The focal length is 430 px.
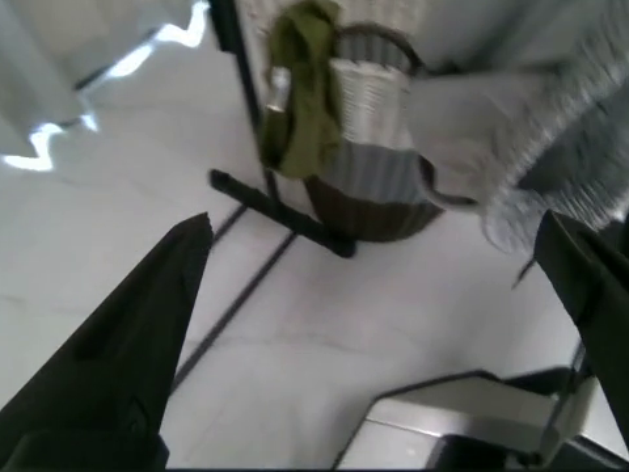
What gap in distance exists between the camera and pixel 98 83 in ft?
4.114

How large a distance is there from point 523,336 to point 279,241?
1.838 feet

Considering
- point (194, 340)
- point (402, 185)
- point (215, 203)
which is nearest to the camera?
point (402, 185)

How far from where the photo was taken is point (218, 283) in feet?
3.078

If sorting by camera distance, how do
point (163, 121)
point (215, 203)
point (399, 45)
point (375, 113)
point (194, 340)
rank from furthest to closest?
point (163, 121) > point (215, 203) > point (194, 340) > point (375, 113) > point (399, 45)

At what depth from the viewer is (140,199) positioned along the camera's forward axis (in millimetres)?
1061

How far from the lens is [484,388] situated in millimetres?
578

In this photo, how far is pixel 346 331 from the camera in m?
0.869

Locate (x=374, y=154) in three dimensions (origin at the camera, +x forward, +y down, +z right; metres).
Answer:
(0.704, -0.136, 0.101)

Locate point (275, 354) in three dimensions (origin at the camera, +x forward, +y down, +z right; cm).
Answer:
(85.2, 23.6, -7.4)

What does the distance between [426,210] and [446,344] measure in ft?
0.898

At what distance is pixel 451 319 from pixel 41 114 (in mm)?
1127

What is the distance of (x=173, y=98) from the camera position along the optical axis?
1239 mm

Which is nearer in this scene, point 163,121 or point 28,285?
point 28,285

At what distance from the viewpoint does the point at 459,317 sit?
0.871 m

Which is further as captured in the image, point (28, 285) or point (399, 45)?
point (28, 285)

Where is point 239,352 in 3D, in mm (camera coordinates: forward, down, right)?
(859, 232, -148)

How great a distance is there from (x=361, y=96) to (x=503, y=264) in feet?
1.825

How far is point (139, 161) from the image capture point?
3.688ft

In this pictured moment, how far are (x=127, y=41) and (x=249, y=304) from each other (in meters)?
0.881

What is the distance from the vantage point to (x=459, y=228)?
0.979 meters

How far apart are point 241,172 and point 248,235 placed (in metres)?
0.187

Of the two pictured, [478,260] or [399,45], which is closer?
[399,45]
